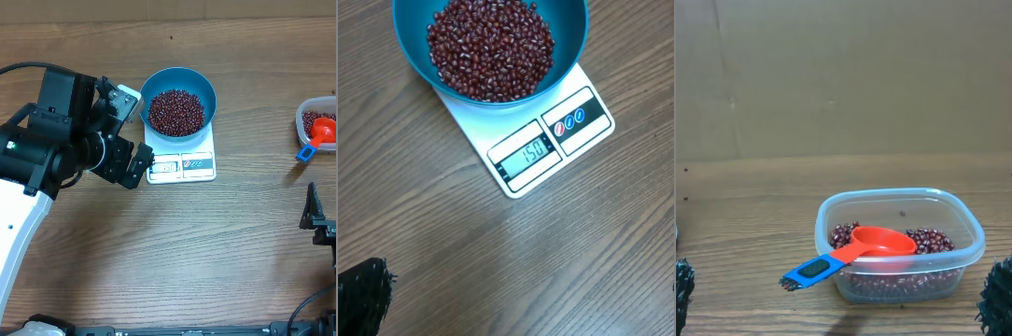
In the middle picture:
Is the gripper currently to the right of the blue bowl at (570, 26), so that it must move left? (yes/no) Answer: no
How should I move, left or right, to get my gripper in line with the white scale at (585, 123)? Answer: From what I can see, right.
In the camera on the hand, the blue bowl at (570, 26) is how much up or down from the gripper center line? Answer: Shift 6.7cm up to line up.
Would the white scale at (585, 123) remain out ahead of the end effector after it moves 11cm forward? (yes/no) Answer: yes
